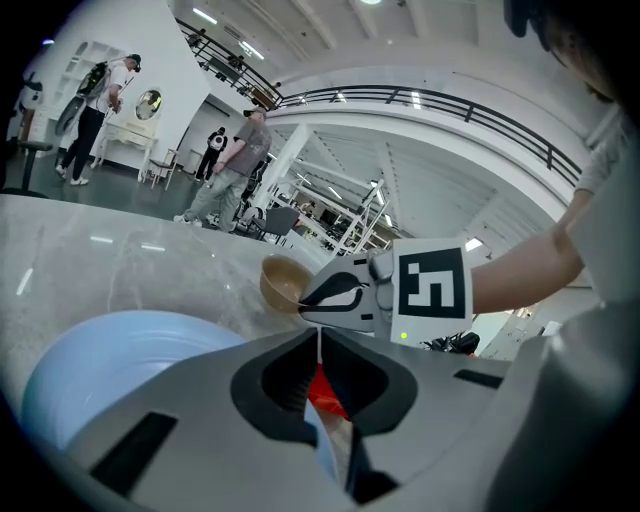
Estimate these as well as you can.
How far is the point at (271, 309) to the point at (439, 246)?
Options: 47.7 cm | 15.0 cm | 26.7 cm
26.7 cm
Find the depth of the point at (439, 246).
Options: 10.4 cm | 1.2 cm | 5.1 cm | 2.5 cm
10.4 cm
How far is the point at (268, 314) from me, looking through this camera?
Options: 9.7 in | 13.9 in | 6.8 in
9.7 in
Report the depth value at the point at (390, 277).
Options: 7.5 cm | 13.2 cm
13.2 cm
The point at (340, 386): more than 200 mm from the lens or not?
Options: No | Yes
No
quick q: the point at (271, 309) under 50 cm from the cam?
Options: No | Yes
Yes
